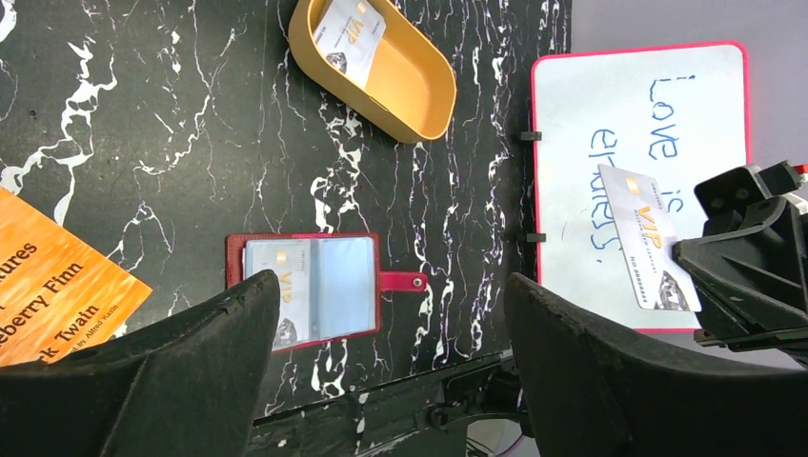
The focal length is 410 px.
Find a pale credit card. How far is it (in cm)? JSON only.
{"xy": [660, 280], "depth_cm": 21.9}
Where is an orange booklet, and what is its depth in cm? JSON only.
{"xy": [71, 295], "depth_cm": 24.9}
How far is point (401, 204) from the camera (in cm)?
46.7
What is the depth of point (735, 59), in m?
0.580
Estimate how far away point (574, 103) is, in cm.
61.3
